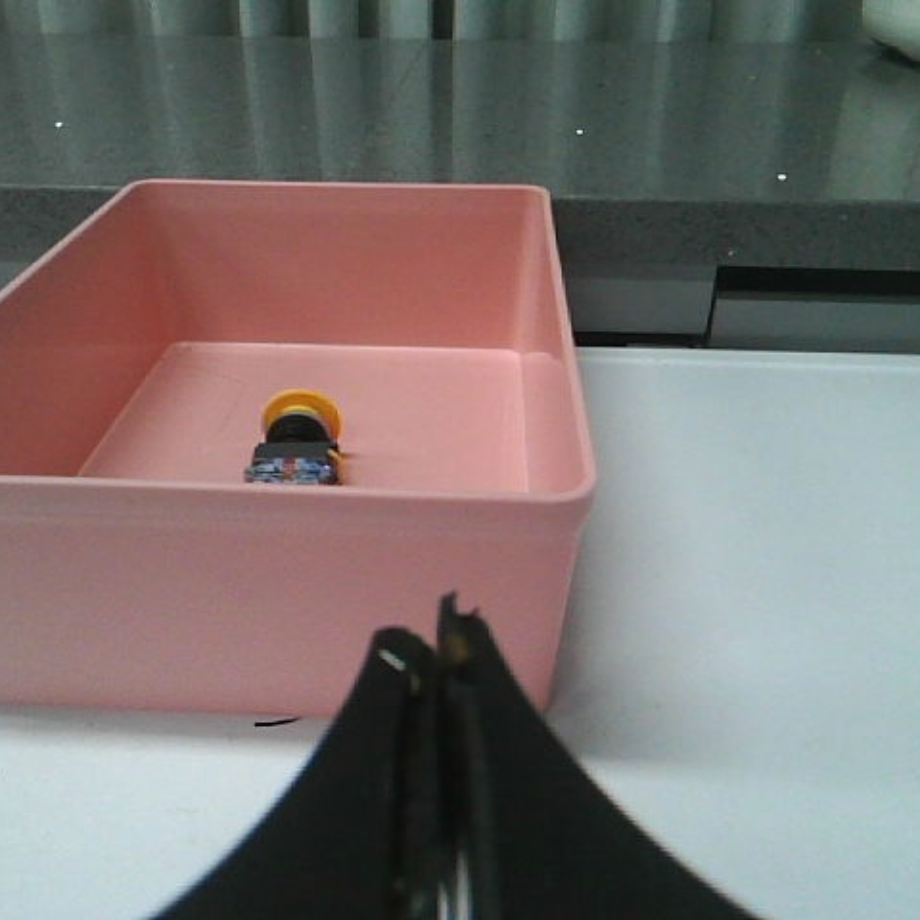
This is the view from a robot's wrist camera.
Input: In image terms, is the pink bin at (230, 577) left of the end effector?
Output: yes
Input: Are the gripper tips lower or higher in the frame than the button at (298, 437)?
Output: lower
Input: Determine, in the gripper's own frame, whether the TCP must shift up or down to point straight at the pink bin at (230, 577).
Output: down
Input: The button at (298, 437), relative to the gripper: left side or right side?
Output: left
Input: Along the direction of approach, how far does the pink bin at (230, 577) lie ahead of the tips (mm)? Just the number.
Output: 156
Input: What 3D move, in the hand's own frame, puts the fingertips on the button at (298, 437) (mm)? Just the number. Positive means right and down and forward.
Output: (-59, 79, 302)
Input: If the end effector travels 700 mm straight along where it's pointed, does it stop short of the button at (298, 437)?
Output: no
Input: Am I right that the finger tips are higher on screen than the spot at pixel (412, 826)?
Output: yes
